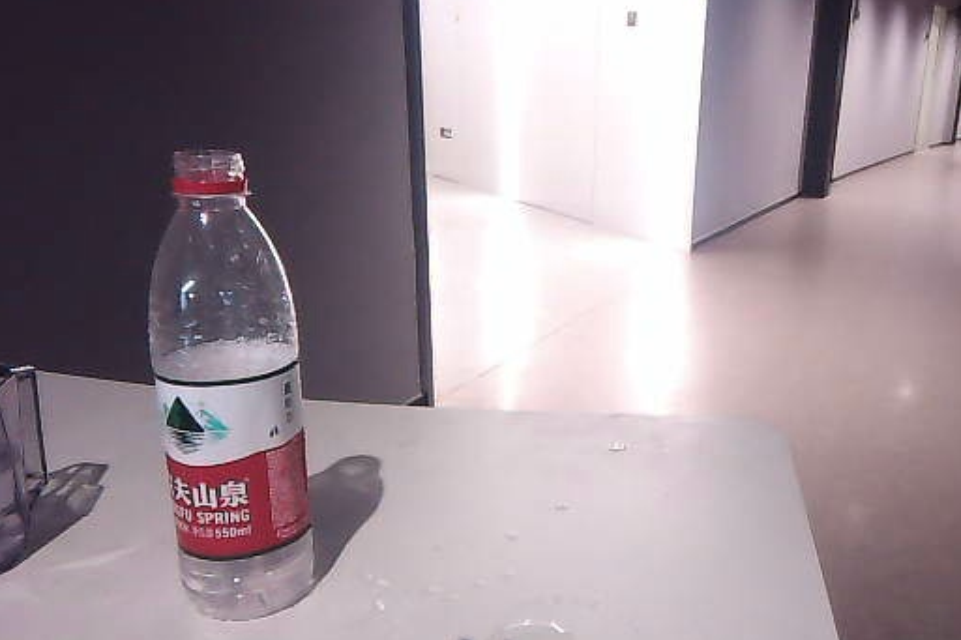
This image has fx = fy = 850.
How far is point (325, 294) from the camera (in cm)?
225.1
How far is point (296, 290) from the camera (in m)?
2.143
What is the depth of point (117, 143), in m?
1.594
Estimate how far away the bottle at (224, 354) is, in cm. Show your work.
True span ~ 23.0 cm
Endpoints: (204, 149), (251, 618)
Apparent span = sqrt((251 - 204)**2 + (618 - 149)**2) = 471 px
Distance from the camera = focal length * true span / apparent span = 850 * 23.0 / 471 = 41.5 cm
